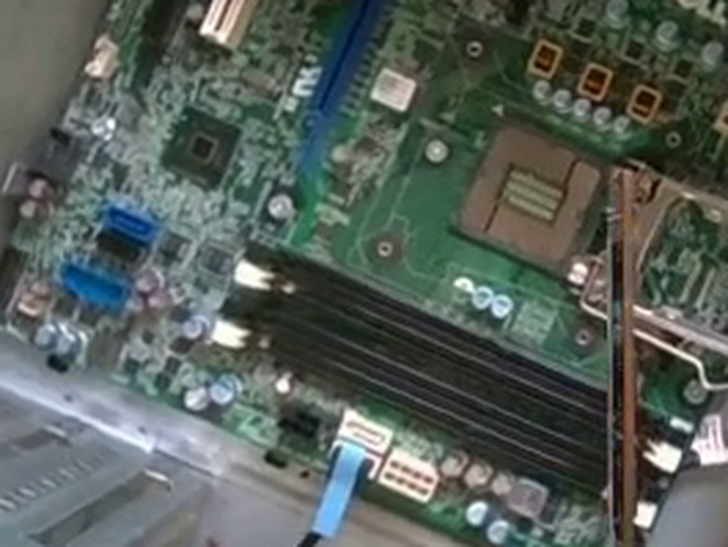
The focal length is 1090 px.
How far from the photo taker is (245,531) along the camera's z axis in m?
0.400

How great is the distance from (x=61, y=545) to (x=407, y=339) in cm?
13.0

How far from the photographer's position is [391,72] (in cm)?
37.6

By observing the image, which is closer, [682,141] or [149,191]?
[682,141]

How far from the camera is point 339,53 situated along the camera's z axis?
368 millimetres

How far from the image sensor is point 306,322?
0.377 metres

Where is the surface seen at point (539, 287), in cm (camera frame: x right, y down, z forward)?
(6.1, 0.5, 37.1)

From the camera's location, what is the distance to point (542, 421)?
0.368m

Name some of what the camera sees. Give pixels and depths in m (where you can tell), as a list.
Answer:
- motherboard (462, 100): 0.373 m
- ram (624, 375)

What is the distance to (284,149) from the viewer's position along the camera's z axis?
0.383 meters

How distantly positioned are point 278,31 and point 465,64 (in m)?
0.065

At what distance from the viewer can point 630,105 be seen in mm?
358

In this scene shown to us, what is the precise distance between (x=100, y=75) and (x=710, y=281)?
0.720 ft

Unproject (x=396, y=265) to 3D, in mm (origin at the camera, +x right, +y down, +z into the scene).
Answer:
(12, -3, 379)

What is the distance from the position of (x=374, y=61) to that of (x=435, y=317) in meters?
0.090

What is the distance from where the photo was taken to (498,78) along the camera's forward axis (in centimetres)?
37.1
